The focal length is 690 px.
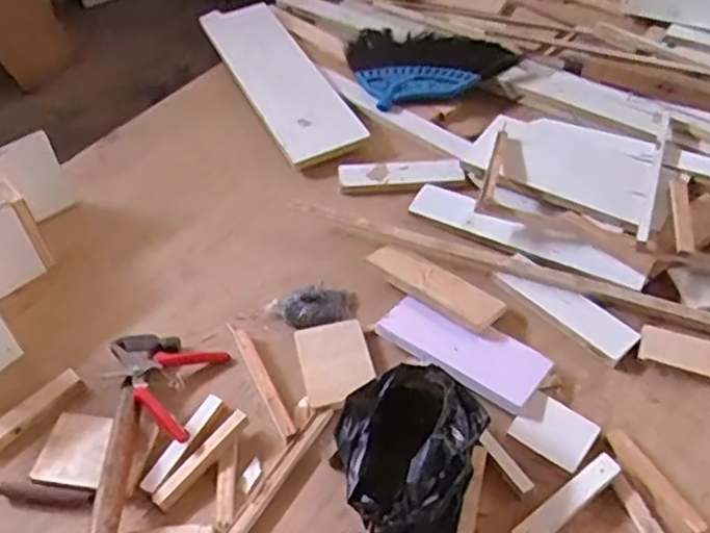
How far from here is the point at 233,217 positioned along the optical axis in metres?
1.110

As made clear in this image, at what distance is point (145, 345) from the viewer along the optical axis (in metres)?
0.918

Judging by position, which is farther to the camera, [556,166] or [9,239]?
[556,166]

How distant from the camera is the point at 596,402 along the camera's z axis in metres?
0.867

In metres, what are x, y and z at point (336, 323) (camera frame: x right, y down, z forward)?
(-0.025, 0.077, 0.940)

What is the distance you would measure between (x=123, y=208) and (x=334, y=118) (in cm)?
38.7

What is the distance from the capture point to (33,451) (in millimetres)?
846

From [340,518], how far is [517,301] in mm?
380

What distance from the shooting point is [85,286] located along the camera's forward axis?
1020mm

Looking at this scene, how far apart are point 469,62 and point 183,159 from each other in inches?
22.81

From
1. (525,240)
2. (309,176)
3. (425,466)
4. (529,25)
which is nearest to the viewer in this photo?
(425,466)

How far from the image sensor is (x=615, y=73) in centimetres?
125.4

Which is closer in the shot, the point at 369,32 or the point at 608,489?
the point at 608,489

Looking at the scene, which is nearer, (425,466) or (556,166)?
(425,466)

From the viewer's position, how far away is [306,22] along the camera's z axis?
1.450 m

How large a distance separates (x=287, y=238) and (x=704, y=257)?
598 mm

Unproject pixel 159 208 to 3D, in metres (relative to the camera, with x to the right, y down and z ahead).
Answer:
(-0.321, -0.095, 1.140)

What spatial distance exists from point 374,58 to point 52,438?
0.898 m

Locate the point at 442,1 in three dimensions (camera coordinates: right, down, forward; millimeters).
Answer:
(182, -551, 1444)

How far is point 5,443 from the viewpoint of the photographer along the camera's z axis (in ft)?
2.781

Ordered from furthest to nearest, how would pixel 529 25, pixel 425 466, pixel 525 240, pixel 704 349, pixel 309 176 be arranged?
pixel 529 25
pixel 309 176
pixel 525 240
pixel 704 349
pixel 425 466

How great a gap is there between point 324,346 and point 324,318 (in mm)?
58

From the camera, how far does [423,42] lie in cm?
136.2
